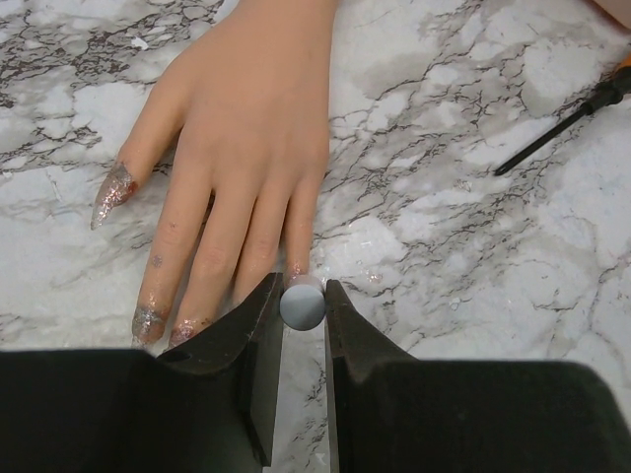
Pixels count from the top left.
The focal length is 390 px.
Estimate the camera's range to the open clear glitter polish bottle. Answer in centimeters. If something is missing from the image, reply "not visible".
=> not visible
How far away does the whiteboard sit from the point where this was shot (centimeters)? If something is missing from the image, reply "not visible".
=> not visible
